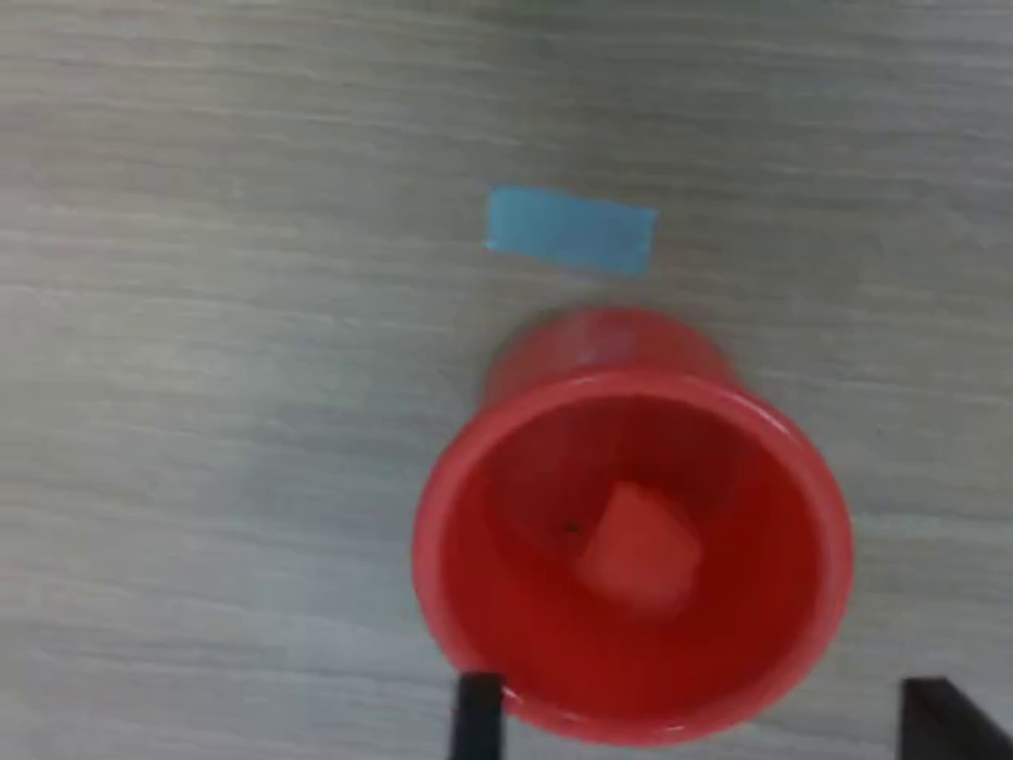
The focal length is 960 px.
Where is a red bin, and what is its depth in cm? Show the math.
Position in the image: (633, 672)
Endpoints: (481, 405), (779, 697)
Span in pixels = sqrt((779 - 481)**2 + (697 - 405)**2) = 417 px
Actual span ~ 9.4 cm
Distance from the camera = focal length * actual span / span in pixels = 960 * 9.4 / 417 = 21.6 cm
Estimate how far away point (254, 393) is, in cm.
28.1
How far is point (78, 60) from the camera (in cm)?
24.9
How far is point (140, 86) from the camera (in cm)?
25.0
